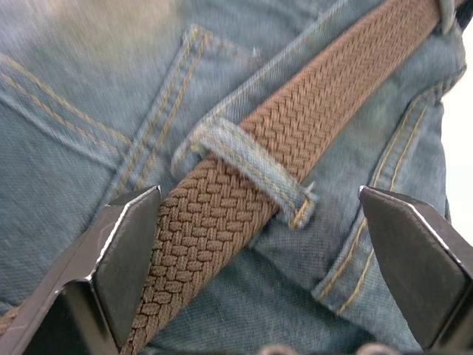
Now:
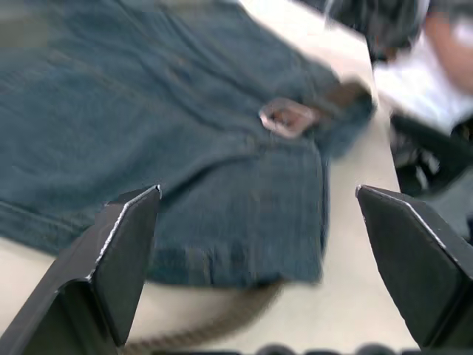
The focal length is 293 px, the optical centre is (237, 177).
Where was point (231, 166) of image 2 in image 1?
hidden
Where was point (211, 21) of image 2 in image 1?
out of view
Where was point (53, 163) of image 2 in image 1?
hidden
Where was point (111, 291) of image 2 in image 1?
on the gripper
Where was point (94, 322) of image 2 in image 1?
on the gripper
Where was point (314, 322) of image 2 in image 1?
out of view
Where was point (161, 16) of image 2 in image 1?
out of view
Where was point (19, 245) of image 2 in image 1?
out of view
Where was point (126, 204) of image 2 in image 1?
on the gripper
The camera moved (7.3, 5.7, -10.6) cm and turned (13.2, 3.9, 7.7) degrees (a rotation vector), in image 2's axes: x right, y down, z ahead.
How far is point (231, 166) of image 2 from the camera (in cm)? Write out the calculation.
Match in image 1: hidden, so can't triangulate
Depth by eye ≈ 22.5 cm
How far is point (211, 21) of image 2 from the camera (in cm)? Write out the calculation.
Match in image 1: out of view, so can't triangulate
Depth by eye ≈ 41.5 cm
